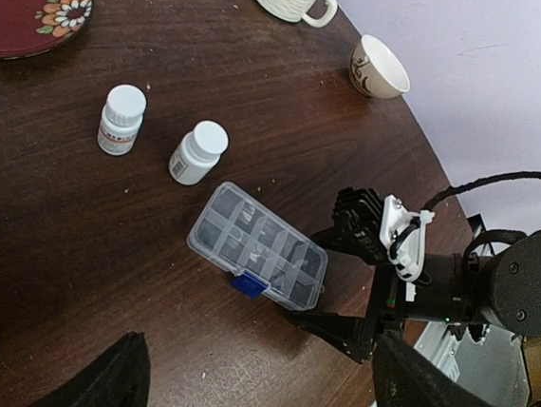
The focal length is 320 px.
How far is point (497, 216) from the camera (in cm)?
56.7
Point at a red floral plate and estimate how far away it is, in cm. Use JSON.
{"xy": [19, 11], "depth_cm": 23.4}
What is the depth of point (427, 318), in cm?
21.4
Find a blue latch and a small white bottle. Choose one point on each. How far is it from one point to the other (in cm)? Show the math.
Blue latch: at (245, 282), depth ~ 25.7 cm
Small white bottle: at (196, 155), depth ~ 24.0 cm
Offset in the image plane ~ 10.9 cm
Depth offset = 25.7 - 24.0 = 1.7 cm
Distance = sqrt(offset in the image plane**2 + depth offset**2) = sqrt(10.9**2 + 1.7**2) = 11.0 cm
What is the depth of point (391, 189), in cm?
44.7
